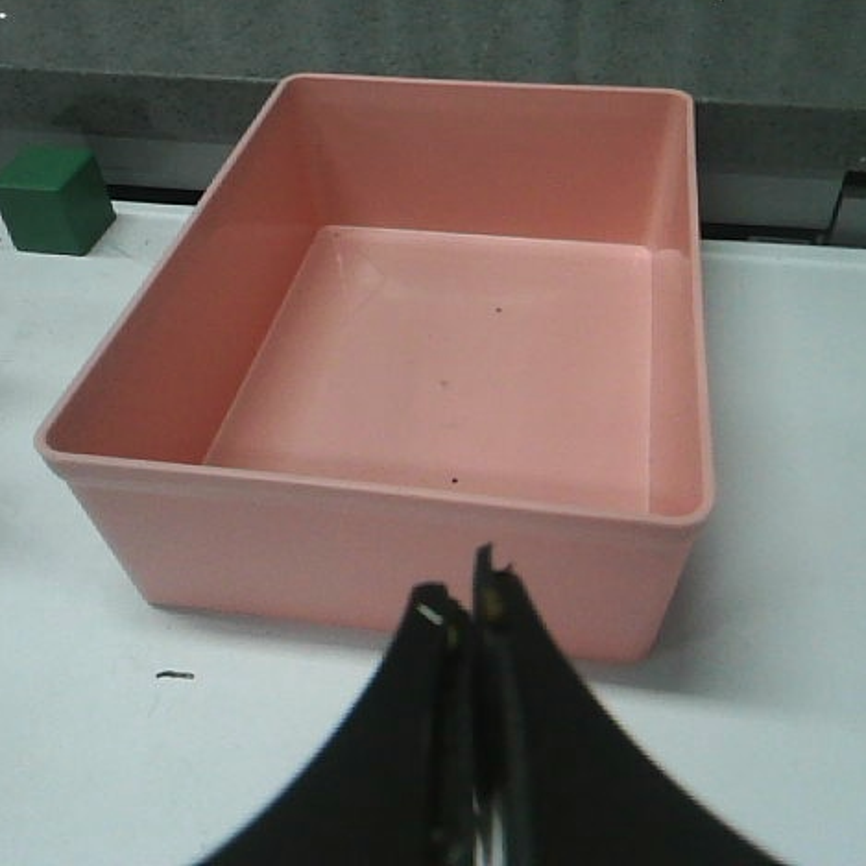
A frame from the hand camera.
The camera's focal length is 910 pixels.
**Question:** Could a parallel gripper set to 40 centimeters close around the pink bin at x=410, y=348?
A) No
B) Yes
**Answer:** B

